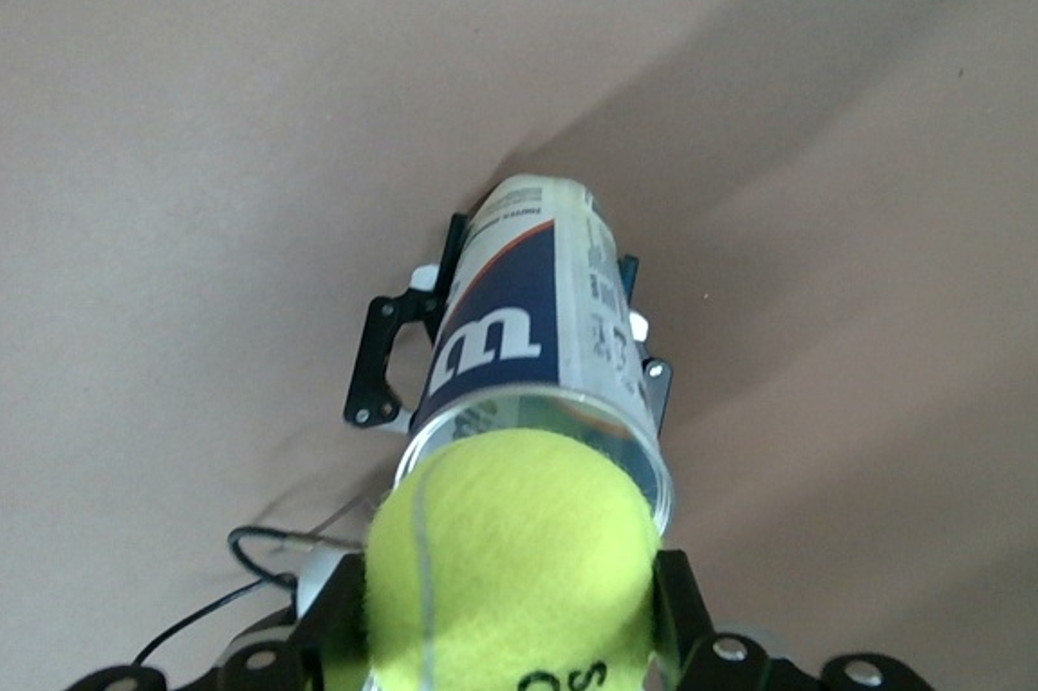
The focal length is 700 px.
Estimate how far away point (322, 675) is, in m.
0.118
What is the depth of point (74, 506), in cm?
46.3
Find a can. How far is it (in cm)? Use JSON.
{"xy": [538, 350], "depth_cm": 20.5}
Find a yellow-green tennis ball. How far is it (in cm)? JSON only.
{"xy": [509, 556], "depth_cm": 12.8}
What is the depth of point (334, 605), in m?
0.131
